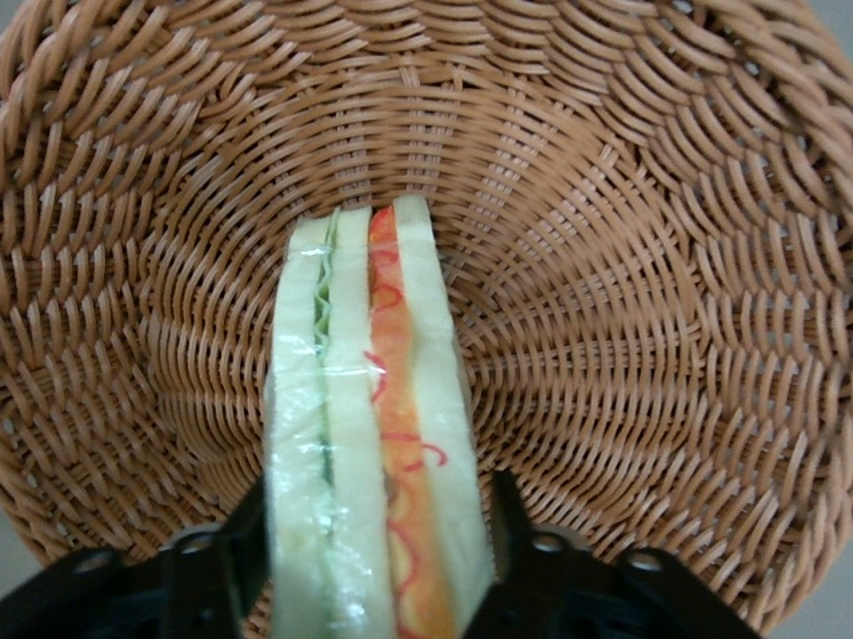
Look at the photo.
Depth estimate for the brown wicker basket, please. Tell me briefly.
Depth: 17.5 cm.

